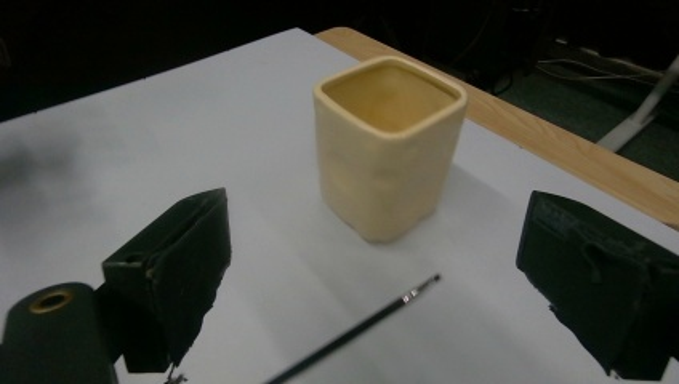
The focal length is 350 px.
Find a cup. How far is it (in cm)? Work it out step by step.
Position in the image: (389, 108)
Endpoints: (352, 228), (401, 60)
Size in pixels = sqrt((401 - 352)^2 + (228 - 60)^2) = 175 px
Physical size: about 13.3 cm
Distance = focal length * physical size / size in pixels = 350 * 13.3 / 175 = 26.6 cm
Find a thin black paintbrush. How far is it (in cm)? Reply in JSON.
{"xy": [404, 300], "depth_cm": 24.6}
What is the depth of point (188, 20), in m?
0.809
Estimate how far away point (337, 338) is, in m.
0.228
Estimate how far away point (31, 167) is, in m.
0.346
